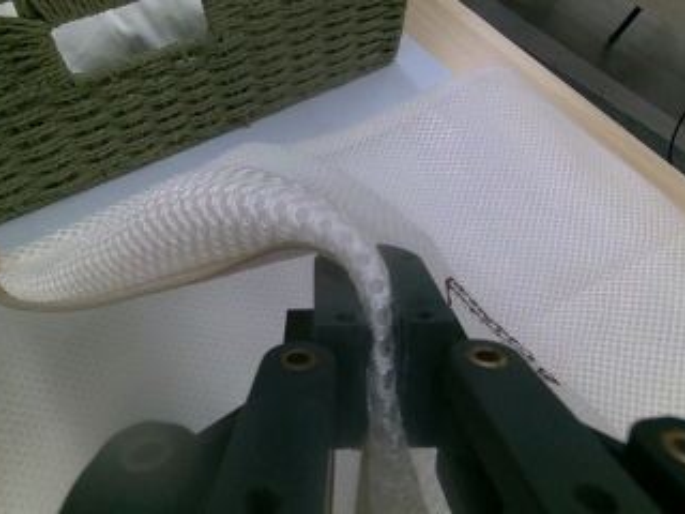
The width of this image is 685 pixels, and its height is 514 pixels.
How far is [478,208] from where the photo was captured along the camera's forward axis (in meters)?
0.296

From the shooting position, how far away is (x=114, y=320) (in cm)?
24.1

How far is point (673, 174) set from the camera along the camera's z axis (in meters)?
0.356

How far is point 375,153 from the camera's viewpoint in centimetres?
31.5

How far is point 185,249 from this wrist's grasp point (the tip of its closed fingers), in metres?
0.048

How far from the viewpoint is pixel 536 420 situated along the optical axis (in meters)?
0.058

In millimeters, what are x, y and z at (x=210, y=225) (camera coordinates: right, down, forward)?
(-32, -8, 113)

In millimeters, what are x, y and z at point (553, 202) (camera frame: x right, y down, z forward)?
(134, -35, 301)

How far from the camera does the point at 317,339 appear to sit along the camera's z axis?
0.258 feet

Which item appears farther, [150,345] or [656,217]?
[656,217]

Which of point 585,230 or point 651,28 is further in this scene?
point 651,28

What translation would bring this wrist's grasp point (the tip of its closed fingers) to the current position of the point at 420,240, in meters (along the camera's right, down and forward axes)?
(0.042, -0.016, 0.167)

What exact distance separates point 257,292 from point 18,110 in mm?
154

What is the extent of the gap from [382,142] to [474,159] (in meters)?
0.063

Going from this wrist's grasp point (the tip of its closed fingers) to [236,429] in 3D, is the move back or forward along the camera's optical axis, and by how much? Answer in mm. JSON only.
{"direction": "back", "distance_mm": 56}

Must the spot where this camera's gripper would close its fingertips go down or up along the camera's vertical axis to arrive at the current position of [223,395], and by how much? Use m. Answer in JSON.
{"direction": "down", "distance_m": 0.061}

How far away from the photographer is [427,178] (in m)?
0.306

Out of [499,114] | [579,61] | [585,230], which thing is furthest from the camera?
[579,61]

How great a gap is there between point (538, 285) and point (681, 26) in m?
1.281

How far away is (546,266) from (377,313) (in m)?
0.220

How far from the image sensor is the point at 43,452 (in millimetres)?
209

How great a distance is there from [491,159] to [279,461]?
299mm

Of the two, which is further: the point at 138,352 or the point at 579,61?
the point at 579,61

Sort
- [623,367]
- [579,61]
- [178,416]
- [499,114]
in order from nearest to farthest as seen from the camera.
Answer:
[178,416] → [623,367] → [499,114] → [579,61]

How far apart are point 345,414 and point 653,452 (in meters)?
0.043

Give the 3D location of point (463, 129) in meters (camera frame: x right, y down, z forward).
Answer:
(0.084, -0.089, 0.329)

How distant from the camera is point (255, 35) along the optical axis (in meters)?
0.281
